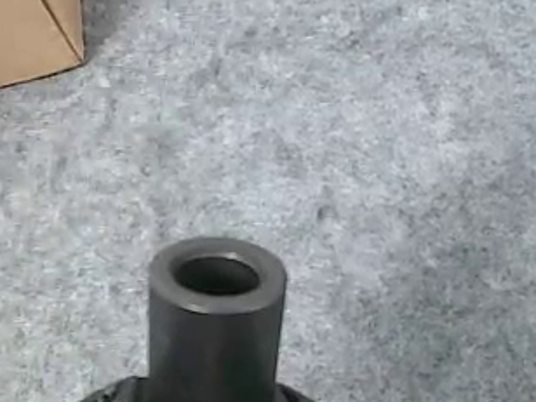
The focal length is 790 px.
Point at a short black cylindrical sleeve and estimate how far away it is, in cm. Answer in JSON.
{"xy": [214, 352], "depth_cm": 11.1}
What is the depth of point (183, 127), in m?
0.274
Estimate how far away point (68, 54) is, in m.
0.283
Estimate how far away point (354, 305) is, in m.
0.237
